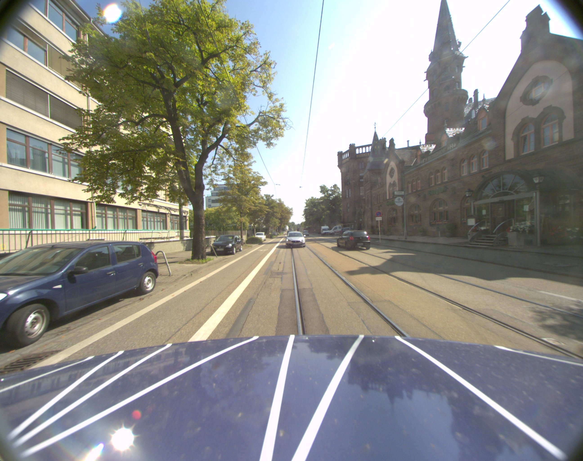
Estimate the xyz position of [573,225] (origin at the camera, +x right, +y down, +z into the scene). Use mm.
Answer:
(13544, -329, 9876)

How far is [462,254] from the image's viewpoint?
1151cm

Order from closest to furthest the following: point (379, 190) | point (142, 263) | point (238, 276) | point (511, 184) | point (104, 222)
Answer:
point (142, 263) < point (238, 276) < point (511, 184) < point (104, 222) < point (379, 190)

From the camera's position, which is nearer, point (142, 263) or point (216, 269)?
point (142, 263)

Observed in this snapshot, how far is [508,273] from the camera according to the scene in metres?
7.36

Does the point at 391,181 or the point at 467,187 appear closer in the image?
the point at 467,187

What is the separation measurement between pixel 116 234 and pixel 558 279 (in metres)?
30.2

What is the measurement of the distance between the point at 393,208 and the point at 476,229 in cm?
1568

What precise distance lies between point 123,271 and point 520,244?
56.5ft

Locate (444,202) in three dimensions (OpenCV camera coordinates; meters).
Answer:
(15.00, -2.98, 20.19)

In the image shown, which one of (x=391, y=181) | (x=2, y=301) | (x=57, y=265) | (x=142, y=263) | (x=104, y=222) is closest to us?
(x=2, y=301)

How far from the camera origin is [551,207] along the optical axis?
11604mm

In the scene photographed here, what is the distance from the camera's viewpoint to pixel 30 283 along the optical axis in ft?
11.3

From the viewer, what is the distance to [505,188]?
1342 cm

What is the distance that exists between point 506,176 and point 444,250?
529 cm

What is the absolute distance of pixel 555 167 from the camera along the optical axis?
11230 mm

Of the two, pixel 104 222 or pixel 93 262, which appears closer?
pixel 93 262

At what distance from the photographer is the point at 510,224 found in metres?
13.7

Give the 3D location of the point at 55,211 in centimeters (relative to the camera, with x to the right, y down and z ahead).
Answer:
(-1848, -166, 1594)

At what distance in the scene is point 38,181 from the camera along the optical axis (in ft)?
47.8

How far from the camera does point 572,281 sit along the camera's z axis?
6.20 m

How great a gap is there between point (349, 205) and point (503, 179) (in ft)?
143

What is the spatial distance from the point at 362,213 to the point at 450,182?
24.9 meters
